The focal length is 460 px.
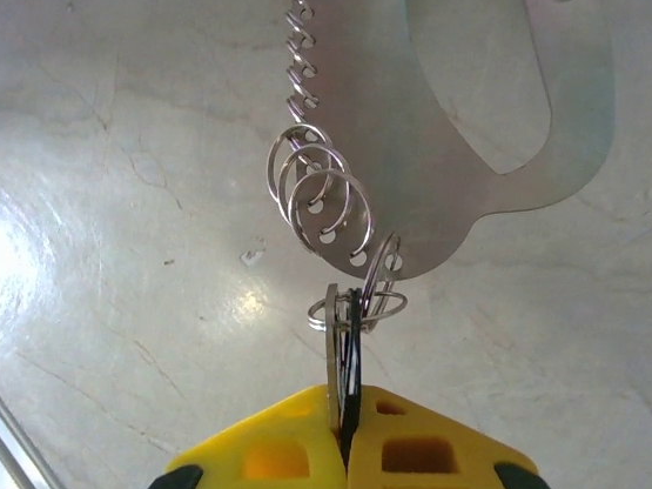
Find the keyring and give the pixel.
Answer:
(321,200)

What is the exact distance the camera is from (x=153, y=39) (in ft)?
0.622

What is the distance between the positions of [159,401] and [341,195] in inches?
5.39

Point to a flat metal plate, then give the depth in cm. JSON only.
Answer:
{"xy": [526, 133], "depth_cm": 14.5}

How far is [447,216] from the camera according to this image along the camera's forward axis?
0.484ft

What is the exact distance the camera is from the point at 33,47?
8.34 inches

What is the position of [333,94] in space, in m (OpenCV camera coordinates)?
(0.002, -0.050, 0.154)

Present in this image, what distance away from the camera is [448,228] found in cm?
14.8

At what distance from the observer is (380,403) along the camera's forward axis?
0.083m

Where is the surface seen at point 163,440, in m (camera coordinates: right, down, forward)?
(-0.073, 0.088, 0.209)

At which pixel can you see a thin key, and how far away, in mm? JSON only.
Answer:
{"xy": [342, 352], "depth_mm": 79}

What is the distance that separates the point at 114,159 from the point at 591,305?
0.195 meters

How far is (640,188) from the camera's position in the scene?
136mm

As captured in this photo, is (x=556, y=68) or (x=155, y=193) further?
(x=155, y=193)

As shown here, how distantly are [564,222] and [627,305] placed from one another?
0.105 feet

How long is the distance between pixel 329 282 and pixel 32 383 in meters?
0.170

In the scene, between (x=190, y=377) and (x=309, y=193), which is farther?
(x=190, y=377)

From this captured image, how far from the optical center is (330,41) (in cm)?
15.4

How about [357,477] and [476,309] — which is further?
[476,309]

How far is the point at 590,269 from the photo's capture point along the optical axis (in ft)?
0.470
